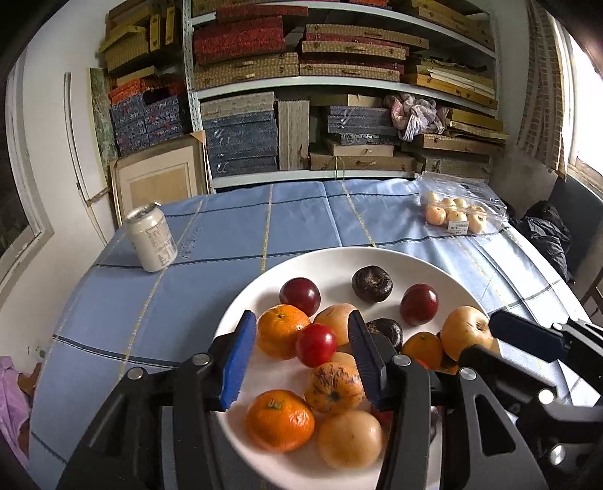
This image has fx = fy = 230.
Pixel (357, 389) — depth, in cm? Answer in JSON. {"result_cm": 12.7}
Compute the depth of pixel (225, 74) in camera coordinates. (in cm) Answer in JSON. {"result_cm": 83.0}
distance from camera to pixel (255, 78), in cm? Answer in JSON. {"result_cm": 86.5}
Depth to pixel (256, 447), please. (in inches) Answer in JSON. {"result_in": 4.4}
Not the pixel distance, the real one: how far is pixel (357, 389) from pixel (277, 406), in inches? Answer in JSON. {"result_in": 2.0}
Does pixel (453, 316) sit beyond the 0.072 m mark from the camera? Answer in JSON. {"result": true}
